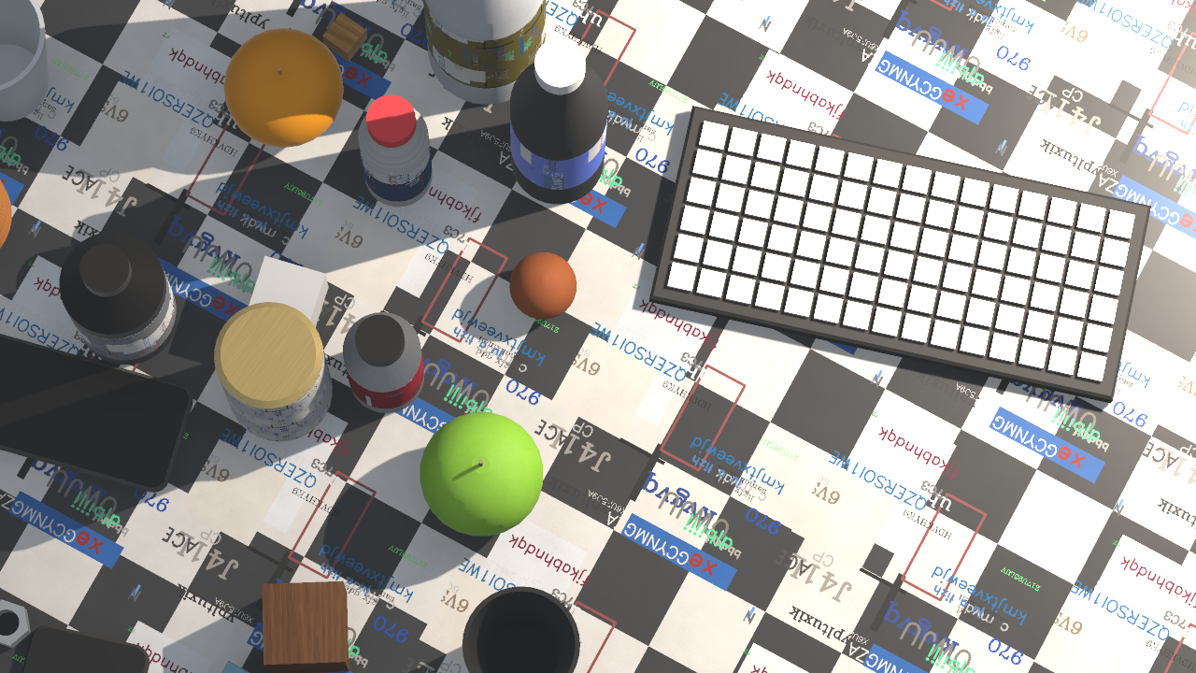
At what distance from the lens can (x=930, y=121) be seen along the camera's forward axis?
2544mm

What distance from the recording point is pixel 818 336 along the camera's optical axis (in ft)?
8.212

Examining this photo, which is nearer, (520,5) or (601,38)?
(520,5)

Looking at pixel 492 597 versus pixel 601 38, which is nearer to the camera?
pixel 492 597

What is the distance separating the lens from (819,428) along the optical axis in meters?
2.502

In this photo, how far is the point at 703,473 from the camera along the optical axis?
8.185ft

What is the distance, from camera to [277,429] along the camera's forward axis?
96.37 inches

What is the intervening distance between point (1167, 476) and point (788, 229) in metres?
0.287

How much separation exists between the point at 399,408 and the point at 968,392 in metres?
0.362

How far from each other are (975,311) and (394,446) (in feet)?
1.241

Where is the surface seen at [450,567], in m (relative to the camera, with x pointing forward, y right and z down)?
(2.480, -0.093, 0.146)

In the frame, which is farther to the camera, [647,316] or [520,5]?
[647,316]

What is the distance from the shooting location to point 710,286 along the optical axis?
98.50 inches

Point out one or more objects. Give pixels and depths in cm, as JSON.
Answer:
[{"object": "cube", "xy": [345, 36], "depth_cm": 252.8}, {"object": "bottle", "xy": [119, 297], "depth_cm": 239.0}]

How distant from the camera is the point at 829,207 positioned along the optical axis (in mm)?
2513

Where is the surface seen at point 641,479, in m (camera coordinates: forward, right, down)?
(2.494, 0.028, 0.090)

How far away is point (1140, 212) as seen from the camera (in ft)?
8.266

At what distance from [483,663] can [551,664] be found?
0.146 feet
